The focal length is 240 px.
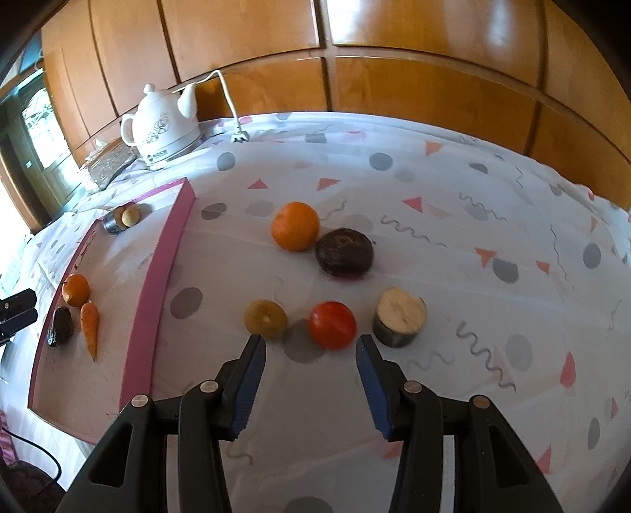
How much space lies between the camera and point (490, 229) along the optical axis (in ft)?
0.665

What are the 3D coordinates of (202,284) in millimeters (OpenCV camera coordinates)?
(-91, 7, 191)

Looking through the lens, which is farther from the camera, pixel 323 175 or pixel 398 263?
pixel 323 175

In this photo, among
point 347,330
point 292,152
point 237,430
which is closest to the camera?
point 237,430

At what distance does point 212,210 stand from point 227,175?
86mm

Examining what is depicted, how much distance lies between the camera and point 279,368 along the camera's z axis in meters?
0.143

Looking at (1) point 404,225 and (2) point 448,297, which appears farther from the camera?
(1) point 404,225

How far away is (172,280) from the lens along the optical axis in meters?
0.196

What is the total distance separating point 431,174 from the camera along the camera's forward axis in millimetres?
260

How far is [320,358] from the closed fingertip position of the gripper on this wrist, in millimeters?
23

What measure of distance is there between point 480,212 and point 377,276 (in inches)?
6.52

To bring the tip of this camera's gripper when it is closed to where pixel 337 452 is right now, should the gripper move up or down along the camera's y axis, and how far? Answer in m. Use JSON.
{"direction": "down", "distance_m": 0.060}

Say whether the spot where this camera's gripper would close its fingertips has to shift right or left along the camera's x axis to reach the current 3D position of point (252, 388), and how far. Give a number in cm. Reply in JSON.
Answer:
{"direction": "left", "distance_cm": 2.4}

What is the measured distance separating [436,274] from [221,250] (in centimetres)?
18.9

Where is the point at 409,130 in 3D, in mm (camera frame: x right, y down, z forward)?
(168, -245, 330)

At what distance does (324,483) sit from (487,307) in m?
0.167

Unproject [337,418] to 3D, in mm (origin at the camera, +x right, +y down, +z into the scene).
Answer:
(16, 81, 121)

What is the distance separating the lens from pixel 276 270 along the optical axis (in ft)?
0.635

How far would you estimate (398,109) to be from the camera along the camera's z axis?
1.087 feet

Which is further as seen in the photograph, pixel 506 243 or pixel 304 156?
pixel 304 156

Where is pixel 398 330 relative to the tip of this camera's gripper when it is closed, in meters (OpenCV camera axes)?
(0.050, -0.005, 0.001)

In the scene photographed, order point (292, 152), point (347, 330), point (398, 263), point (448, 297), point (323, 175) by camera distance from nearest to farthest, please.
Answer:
1. point (347, 330)
2. point (448, 297)
3. point (398, 263)
4. point (323, 175)
5. point (292, 152)

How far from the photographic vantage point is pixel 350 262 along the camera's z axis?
170mm

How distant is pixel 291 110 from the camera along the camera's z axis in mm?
406

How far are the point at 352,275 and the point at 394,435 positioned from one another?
0.125 meters

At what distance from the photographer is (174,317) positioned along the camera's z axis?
172 mm

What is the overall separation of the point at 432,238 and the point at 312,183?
14.9cm
